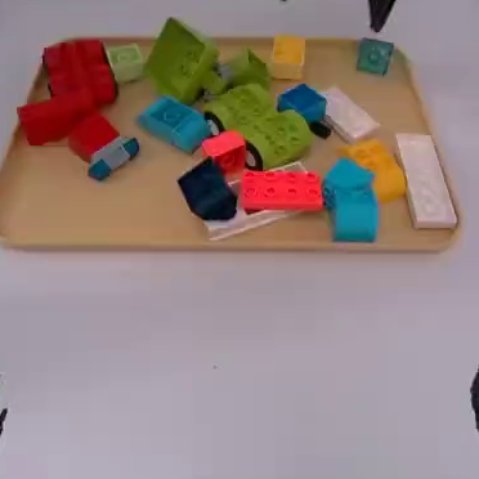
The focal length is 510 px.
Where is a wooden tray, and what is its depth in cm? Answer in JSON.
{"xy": [45, 205], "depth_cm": 41.2}
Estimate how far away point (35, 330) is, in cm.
34.8
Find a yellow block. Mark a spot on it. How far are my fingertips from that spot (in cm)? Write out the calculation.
Where the fingertips would meet: at (238, 377), depth ≈ 9.5 cm
Yellow block: at (368, 155), depth ≈ 42.8 cm
Forward = object depth − fingertip depth = 42.8 − 9.5 = 33.3 cm
Right of the fingertips ≈ 11.3 cm
Down from the fingertips ≈ -6.7 cm
Straight-line distance = √(forward² + right² + down²) = √(33.3² + 11.3² + (-6.7)²) = 35.8 cm
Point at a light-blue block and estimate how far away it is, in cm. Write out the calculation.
Pixel: (169, 119)
Edges: (166, 140), (184, 106)
Size in the image = √((184 − 166)² + (140 − 106)²) = 38 px
Actual size ≈ 3.6 cm
Distance = focal length × actual size ÷ size in the image = 510 × 3.6 ÷ 38 = 48.3 cm
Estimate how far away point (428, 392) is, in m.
0.326
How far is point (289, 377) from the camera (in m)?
0.330
